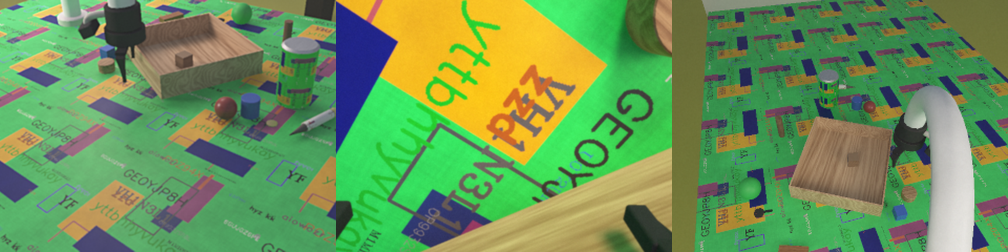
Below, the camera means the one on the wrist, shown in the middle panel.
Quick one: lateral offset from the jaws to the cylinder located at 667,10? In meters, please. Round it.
Right: 0.06 m.
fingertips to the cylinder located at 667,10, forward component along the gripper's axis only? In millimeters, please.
22 mm.
